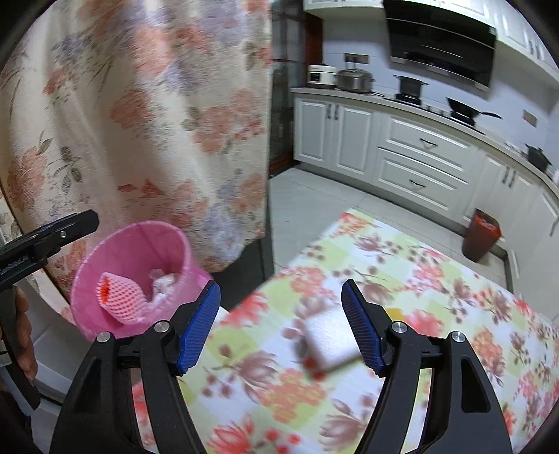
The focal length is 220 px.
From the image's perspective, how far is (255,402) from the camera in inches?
7.64

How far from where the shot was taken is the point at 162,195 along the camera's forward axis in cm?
35.6

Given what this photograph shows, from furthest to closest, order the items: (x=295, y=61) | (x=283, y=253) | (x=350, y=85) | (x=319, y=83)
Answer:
(x=295, y=61) > (x=319, y=83) > (x=350, y=85) > (x=283, y=253)

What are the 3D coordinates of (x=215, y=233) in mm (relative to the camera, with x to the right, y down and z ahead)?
(-158, 7, 503)

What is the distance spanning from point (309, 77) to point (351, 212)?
1.631 meters

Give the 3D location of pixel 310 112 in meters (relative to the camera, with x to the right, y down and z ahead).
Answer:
(0.242, -0.970, 1.575)

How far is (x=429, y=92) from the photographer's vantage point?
3.969ft

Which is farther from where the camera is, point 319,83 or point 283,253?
point 319,83

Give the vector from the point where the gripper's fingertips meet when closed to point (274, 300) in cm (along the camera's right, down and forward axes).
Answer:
(-1.0, 6.7, 18.0)

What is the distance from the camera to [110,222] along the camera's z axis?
323 millimetres

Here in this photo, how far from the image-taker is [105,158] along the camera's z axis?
26.8 cm

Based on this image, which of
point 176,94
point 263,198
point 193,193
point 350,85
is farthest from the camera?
point 350,85

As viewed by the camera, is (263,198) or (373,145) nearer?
(263,198)

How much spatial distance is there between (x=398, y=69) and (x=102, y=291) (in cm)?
226.0

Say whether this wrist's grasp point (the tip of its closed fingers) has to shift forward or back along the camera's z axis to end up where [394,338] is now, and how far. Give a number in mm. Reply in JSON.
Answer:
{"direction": "back", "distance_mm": 63}

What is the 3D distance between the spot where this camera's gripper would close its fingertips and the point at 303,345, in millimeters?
170

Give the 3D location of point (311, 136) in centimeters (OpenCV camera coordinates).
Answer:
(26.3, -80.8, 170.2)

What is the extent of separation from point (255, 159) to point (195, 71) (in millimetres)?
289

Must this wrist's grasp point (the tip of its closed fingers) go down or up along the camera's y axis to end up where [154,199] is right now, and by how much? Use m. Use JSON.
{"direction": "up", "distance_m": 0.097}

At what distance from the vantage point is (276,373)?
0.224 meters

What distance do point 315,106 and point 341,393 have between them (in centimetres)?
179.0

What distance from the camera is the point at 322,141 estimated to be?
166.7 cm

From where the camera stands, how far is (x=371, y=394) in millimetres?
190

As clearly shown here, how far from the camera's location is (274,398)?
0.198 m

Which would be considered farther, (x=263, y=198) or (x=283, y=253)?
(x=283, y=253)

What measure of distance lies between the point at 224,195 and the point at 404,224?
1336 millimetres

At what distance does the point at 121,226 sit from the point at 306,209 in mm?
1290
